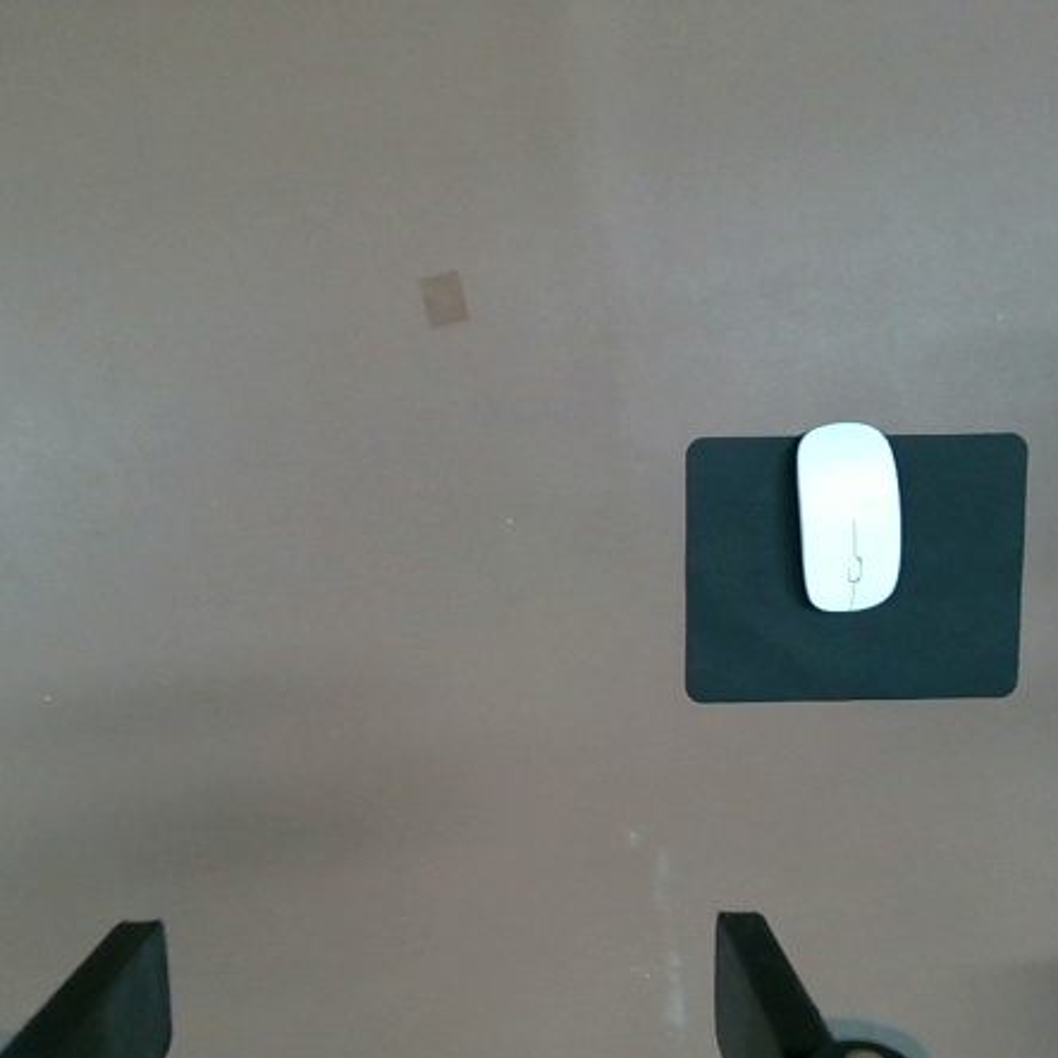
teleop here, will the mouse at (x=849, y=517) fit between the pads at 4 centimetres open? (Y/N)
N
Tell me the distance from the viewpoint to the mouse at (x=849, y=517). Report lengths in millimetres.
It's about 542 millimetres away.
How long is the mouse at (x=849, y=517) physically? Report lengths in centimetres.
Around 11.1 centimetres long.
